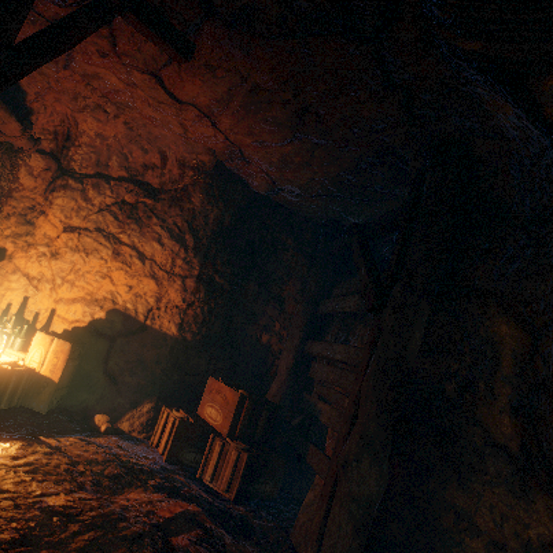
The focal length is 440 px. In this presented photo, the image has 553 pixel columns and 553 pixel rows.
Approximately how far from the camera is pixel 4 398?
5.58m

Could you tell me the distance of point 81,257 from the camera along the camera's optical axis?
7213 mm

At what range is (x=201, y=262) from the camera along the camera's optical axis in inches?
295

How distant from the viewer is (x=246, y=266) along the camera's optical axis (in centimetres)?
793

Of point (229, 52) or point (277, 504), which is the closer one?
point (229, 52)

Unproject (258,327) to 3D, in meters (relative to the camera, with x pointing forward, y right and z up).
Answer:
(7.90, -0.36, -0.89)

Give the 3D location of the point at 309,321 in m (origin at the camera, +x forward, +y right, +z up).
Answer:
(7.63, 0.51, -0.75)

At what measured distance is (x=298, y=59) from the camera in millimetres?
3984

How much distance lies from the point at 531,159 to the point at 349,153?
6.76 feet

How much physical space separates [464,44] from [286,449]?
645 cm

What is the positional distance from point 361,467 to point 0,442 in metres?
3.70

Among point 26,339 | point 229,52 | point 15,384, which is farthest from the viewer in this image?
point 26,339

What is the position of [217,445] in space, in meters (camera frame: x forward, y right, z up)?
(5.86, -0.81, -2.22)

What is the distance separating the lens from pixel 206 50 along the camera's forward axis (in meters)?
4.17

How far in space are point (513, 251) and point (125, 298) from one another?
5.65 m

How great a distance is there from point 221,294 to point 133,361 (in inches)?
72.5

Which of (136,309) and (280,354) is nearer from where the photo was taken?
(136,309)

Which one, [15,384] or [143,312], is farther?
[143,312]

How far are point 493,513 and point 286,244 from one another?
206 inches

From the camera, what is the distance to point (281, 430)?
719cm

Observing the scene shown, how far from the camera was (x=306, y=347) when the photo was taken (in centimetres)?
747

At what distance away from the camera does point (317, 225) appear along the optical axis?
8256 mm

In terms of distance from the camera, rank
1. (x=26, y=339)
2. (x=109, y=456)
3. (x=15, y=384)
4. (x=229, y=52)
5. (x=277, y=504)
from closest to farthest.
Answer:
(x=229, y=52)
(x=109, y=456)
(x=15, y=384)
(x=277, y=504)
(x=26, y=339)
